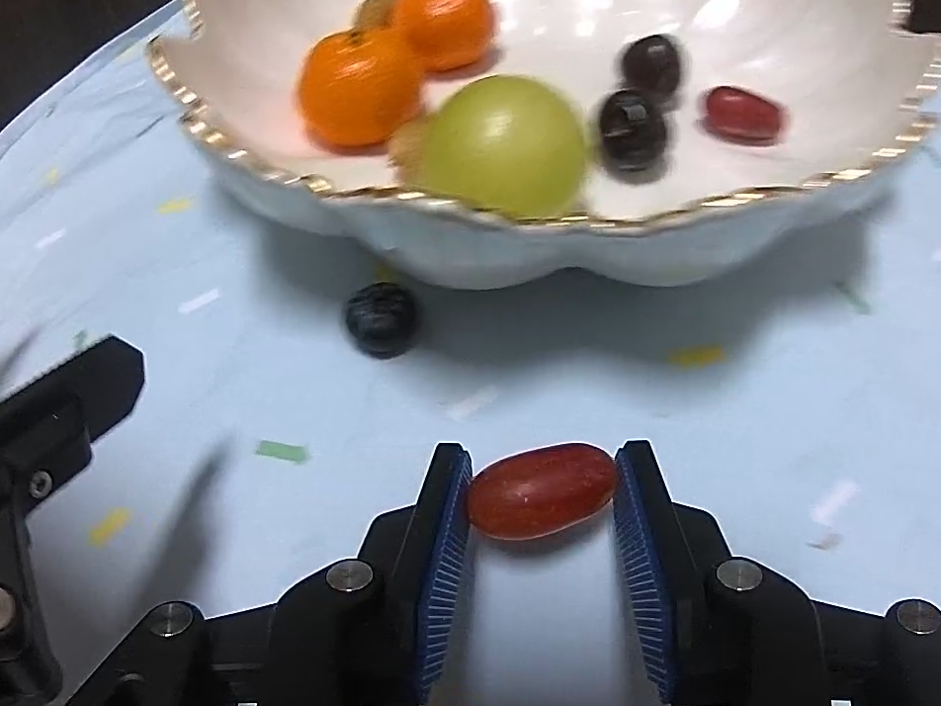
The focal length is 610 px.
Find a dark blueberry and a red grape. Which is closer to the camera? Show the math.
Dark blueberry: at (383, 318), depth ≈ 16.0 cm
Red grape: at (541, 492), depth ≈ 11.1 cm
Depths: 11.1 < 16.0
Closer: red grape
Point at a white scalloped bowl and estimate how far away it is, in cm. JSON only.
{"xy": [730, 253], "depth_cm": 13.1}
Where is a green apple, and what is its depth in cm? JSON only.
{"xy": [502, 143], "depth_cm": 15.2}
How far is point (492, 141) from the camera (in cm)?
15.2
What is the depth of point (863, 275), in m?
0.183
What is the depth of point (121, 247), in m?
0.186
